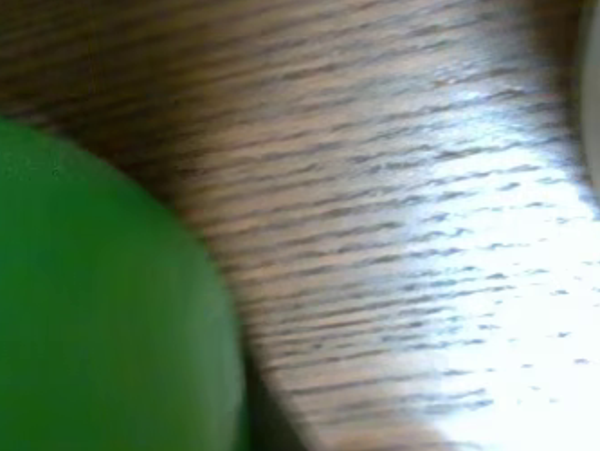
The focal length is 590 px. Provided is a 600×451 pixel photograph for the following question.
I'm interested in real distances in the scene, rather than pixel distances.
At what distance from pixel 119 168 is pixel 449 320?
52 mm

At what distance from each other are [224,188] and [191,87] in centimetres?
1.4

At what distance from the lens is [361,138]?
0.235 feet

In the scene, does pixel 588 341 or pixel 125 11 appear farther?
pixel 588 341

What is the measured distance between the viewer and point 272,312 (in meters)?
0.087

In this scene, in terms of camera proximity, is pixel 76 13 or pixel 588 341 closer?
pixel 76 13

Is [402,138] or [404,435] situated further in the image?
[404,435]

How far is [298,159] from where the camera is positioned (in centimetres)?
7.3

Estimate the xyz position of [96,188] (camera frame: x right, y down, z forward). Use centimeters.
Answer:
(-2.4, -0.4, 6.7)

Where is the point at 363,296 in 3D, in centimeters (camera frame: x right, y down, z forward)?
(0.8, 1.0, 8.6)

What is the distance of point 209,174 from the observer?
7.3 cm

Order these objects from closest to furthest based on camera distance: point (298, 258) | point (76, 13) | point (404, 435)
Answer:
point (76, 13), point (298, 258), point (404, 435)

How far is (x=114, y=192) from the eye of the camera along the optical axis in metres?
0.069

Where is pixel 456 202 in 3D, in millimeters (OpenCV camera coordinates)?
(19, -3, 78)

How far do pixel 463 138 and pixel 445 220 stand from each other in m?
0.012

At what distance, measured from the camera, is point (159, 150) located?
71 mm

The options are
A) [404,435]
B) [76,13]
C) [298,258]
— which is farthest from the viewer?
[404,435]

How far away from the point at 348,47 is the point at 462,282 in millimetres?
38

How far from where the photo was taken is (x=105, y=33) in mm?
62

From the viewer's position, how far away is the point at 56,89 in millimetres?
65

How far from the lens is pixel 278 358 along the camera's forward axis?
0.093 m
